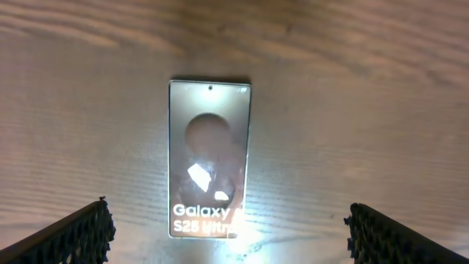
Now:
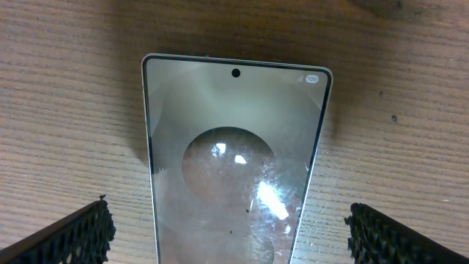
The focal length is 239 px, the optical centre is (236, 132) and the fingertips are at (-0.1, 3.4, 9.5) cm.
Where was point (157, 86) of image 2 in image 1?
[174, 94]
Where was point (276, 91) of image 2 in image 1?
[227, 96]
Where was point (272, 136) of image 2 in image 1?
[227, 117]
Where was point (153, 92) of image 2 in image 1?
[172, 98]
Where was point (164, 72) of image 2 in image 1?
[178, 89]
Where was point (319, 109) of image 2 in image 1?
[248, 106]
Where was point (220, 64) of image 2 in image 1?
[203, 83]
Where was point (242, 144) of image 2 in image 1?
[214, 120]
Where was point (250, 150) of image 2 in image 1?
[218, 123]
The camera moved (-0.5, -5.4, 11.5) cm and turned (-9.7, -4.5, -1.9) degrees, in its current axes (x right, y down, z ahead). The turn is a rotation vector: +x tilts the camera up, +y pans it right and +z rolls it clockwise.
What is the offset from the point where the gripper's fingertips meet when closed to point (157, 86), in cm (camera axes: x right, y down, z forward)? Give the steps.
Same point in image 1: (174, 94)
Lens distortion: small
Corrected for the turn = (174, 94) rotated by (9.7, 4.5, 1.9) degrees = (193, 50)
Shift in x = 193 - 157 = 36 px
Pixels from centre = 193 - 236 = -43 px
Depth = (focal length · move right - pixels from centre · move ahead) / shift = (239 · (-0.5) - (-43) · 11.5) / 36 = (-119.5 - (-494.5)) / 36 = 375 / 36 = 10.4 cm
Right of the camera = (x - centre x) · depth / focal length = (157 - 236) · 10.4 / 239 = -3.4 cm
Down from the camera = (y - centre y) · depth / focal length = (86 - 132) · 10.4 / 239 = -2.0 cm
From the fingertips = (right, down, depth) - fingertips = (-3.4, -2.0, 10.4) - (-0.1, 3.4, 9.5) = (-3.3, -5.4, 0.9) cm
Between the fingers? no
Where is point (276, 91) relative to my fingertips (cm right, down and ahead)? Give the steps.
Same point in image 1: (227, 96)
Lens distortion: small
Corrected for the turn = (227, 96) rotated by (9.7, 4.5, 1.9) degrees = (248, 53)
Shift in y = 53 - 91 = -38 px
Pixels from centre = 53 - 132 = -79 px
Depth = (focal length · move down - pixels from centre · move ahead) / shift = (239 · (-5.4) - (-79) · 11.5) / (-38) = (-1290.6 - (-908.5)) / (-38) = -382.1 / (-38) = 10.1 cm
Right of the camera = (x - centre x) · depth / focal length = (276 - 236) · 10.1 / 239 = 1.7 cm
Down from the camera = (y - centre y) · depth / focal length = (91 - 132) · 10.1 / 239 = -1.7 cm
From the fingertips = (right, down, depth) - fingertips = (1.7, -1.7, 10.1) - (-0.1, 3.4, 9.5) = (1.8, -5.1, 0.6) cm
Between the fingers? no
